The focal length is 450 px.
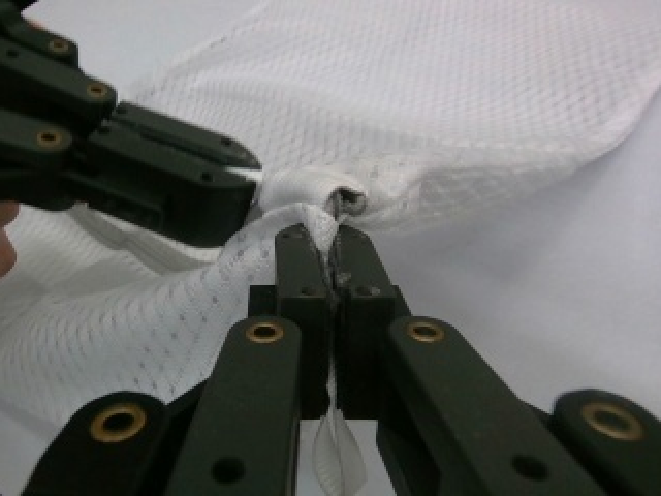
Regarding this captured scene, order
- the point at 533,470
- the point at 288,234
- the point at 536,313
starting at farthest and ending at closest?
the point at 536,313 → the point at 288,234 → the point at 533,470

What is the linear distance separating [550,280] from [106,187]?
0.163 m

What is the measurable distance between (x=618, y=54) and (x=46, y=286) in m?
0.327

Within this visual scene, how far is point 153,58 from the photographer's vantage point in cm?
35.1

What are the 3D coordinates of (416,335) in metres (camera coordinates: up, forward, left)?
(-0.014, 0.072, -0.013)

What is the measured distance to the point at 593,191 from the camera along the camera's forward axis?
0.205 meters

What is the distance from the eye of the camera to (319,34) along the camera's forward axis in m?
0.324

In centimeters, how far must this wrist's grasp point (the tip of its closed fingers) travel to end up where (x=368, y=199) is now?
3.2

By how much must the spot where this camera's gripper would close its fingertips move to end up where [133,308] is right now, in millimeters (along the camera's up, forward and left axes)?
(-16, 46, 71)

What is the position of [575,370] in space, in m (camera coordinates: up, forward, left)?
(-0.042, 0.160, -0.083)

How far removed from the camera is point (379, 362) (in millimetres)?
79

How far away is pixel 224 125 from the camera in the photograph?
275mm

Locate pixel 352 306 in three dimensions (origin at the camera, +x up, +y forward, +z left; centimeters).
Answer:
(-1.0, 7.7, -0.3)

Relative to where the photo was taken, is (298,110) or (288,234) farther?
(298,110)

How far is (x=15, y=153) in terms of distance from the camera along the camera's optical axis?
96mm

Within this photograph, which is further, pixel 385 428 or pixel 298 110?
pixel 298 110

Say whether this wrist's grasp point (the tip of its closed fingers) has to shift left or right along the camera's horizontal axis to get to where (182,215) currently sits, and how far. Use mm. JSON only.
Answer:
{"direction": "left", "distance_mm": 38}

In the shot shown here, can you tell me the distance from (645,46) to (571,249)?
0.149 metres

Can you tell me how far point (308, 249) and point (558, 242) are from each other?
0.137 metres

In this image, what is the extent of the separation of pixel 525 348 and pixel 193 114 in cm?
23.5

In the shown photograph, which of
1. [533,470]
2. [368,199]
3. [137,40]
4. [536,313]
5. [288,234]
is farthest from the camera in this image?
[137,40]

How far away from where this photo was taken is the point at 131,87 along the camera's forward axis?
1.053 feet

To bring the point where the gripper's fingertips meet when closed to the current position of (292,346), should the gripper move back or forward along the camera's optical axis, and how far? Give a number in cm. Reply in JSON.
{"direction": "back", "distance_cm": 4.5}

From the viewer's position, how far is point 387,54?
0.968 ft

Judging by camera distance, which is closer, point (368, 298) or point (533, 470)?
point (533, 470)

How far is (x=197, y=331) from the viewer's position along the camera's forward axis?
0.471ft

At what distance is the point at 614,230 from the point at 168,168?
17.6cm
